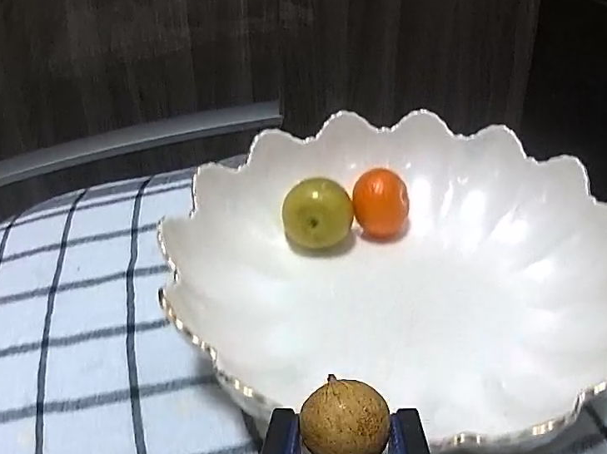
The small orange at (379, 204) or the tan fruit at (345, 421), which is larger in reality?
The small orange

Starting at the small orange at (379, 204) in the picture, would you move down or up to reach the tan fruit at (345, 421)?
Down

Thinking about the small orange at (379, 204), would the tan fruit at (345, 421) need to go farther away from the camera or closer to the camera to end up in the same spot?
Farther

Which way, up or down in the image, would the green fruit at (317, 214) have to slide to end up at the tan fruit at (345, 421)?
Down

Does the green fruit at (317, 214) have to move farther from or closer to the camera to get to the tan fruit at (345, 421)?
Closer

